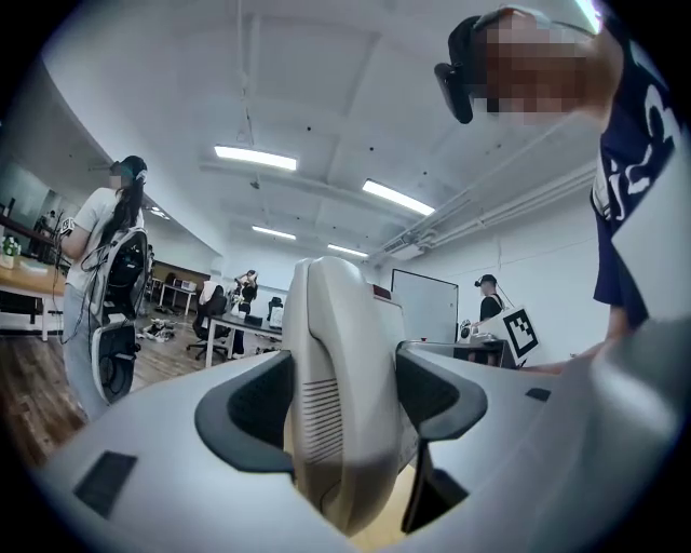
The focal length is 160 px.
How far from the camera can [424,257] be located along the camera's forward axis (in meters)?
4.430

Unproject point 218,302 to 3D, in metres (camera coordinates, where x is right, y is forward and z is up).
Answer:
(-1.834, 2.021, -0.432)

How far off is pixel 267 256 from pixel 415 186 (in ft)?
16.870

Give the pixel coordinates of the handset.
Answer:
[335,355]

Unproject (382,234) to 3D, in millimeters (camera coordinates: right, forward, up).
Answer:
(1197, 4950, 1208)

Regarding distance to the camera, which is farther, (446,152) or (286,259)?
(286,259)

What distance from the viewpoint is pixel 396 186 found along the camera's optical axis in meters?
3.171

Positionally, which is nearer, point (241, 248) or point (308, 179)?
point (308, 179)

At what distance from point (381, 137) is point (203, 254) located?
660.6 cm

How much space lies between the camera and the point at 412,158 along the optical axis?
2.445 m

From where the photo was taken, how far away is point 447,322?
2.120m

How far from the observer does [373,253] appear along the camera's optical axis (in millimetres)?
5354

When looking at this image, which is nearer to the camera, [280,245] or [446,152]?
[446,152]

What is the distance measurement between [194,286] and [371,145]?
6.596 metres

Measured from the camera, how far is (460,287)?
3.070 metres

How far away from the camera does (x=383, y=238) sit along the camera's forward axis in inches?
201.78

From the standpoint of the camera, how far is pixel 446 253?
3.666 m

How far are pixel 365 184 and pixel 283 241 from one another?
442.9cm
